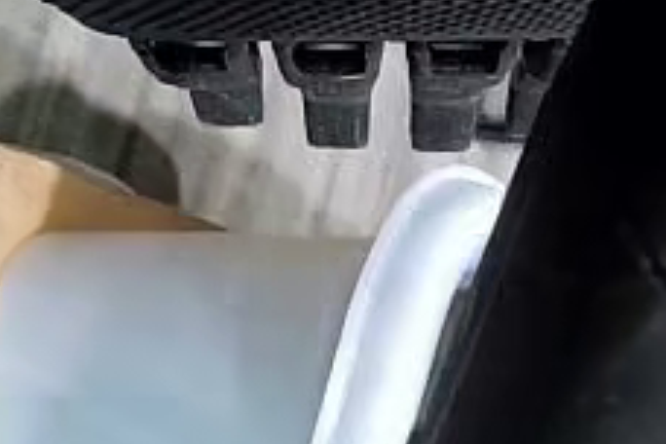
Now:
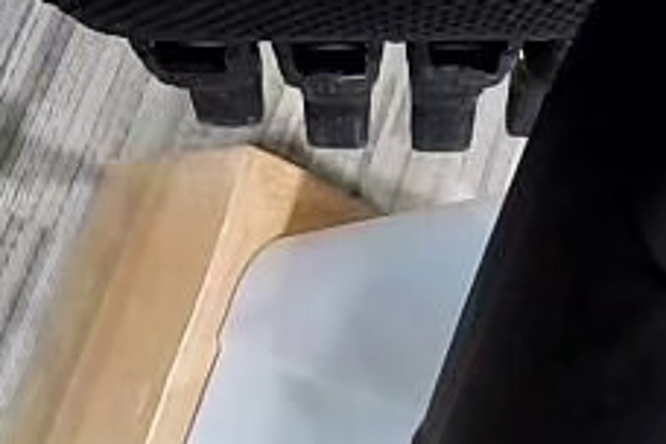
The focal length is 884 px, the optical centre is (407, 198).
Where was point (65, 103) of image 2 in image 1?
out of view
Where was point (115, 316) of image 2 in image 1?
out of view
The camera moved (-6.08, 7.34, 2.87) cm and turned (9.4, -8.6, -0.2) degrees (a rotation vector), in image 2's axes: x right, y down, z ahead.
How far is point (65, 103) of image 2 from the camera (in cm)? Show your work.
Same point in image 1: out of view, so can't triangulate
Depth ≈ 54.7 cm
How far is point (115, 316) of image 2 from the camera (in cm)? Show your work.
Same point in image 1: out of view, so can't triangulate
Depth ≈ 52.8 cm
